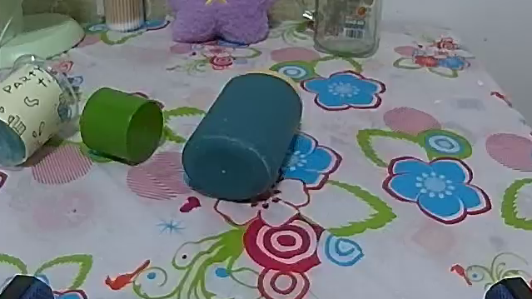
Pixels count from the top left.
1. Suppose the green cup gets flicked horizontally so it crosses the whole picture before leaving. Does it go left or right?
right
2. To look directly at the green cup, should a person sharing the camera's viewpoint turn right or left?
left
